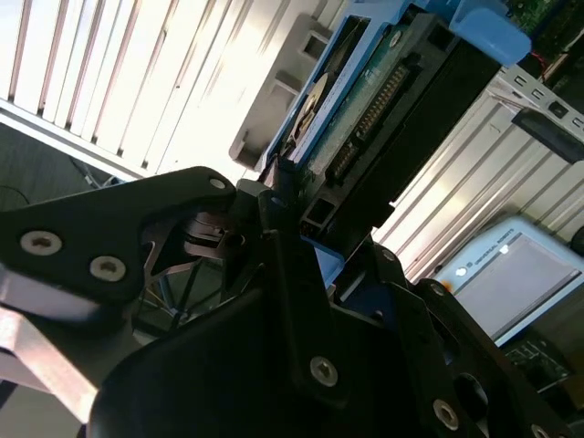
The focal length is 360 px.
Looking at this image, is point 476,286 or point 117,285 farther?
point 476,286

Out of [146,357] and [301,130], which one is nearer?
[146,357]

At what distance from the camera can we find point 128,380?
0.189ft

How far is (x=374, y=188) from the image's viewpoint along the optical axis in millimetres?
119

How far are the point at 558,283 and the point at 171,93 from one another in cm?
72.4

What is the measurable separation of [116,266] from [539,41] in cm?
52.6

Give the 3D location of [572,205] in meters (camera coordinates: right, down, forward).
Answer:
(0.461, -0.017, 0.584)

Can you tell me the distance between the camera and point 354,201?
0.400ft

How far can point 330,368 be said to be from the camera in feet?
0.228

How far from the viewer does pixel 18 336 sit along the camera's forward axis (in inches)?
2.72

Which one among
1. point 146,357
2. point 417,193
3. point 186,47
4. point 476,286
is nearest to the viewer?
point 146,357

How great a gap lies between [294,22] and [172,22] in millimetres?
156

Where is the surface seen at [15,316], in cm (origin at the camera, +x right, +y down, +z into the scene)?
(-5.2, 1.9, 6.7)

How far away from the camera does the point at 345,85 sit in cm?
13.7

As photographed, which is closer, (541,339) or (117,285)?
(117,285)

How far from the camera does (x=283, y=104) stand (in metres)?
0.500

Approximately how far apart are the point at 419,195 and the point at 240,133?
29.7 cm

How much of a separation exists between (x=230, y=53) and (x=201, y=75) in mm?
50

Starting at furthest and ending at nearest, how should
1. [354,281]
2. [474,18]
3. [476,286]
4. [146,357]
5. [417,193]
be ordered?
[476,286] > [417,193] > [354,281] > [474,18] > [146,357]

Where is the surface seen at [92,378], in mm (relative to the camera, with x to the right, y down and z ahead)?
(-35, 29, 63)

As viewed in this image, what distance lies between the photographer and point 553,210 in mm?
589

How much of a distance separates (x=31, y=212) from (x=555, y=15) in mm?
555

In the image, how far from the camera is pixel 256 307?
0.083m
